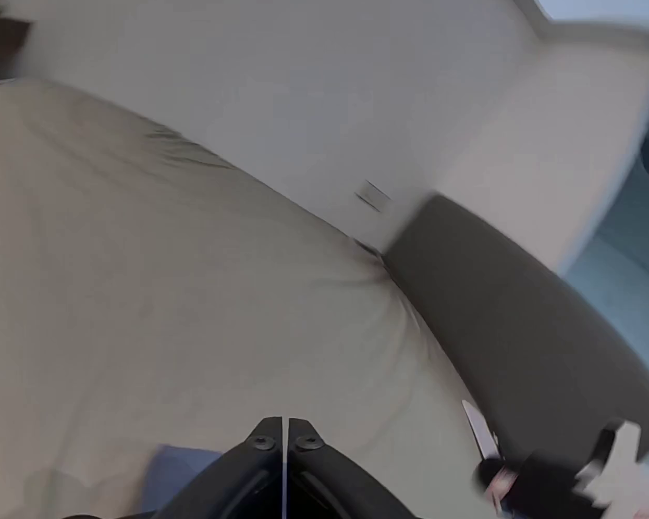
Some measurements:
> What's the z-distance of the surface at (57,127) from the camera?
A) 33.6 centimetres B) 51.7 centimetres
B) 51.7 centimetres
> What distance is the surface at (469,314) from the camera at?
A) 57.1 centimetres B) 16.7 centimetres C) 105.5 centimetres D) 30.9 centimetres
C) 105.5 centimetres
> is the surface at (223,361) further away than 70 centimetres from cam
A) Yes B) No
B) No
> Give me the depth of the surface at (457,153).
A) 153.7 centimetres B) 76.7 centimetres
A) 153.7 centimetres
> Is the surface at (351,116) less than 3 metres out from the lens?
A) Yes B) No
A) Yes
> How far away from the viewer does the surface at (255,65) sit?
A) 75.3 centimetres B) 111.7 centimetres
B) 111.7 centimetres
